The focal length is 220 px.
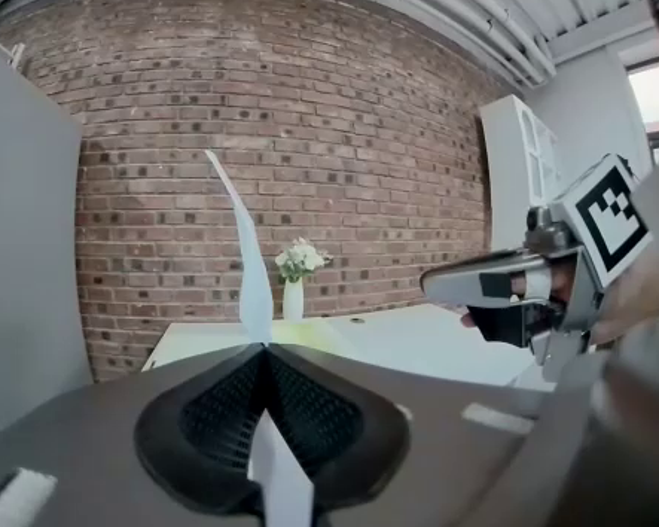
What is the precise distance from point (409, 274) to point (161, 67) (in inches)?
57.80

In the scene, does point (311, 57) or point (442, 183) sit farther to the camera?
point (442, 183)

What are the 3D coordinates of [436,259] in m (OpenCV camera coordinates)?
(0.582, -0.013, 1.223)

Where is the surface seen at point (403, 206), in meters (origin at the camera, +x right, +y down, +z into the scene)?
(0.366, -0.268, 1.078)

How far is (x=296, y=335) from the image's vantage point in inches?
28.92

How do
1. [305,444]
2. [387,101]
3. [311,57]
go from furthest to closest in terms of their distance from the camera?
[387,101], [311,57], [305,444]

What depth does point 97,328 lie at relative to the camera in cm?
57.0

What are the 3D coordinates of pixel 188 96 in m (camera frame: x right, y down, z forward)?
(-0.508, -0.646, 0.596)

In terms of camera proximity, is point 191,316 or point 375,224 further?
point 375,224

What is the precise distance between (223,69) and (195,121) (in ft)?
0.888

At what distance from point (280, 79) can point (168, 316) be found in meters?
1.074

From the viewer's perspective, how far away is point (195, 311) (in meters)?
0.738

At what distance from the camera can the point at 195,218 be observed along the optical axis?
2.263 ft

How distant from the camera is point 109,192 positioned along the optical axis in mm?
529

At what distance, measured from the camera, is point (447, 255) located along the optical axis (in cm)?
125.8

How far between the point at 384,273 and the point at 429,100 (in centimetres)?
101.9

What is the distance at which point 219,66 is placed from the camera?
2.043ft

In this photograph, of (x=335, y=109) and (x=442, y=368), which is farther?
(x=335, y=109)

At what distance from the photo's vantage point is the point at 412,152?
3.520 feet

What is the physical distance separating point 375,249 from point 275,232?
1.517 feet

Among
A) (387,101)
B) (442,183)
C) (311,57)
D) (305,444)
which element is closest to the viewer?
(305,444)

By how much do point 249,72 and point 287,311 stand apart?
98.4 cm

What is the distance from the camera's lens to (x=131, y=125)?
1.708 feet
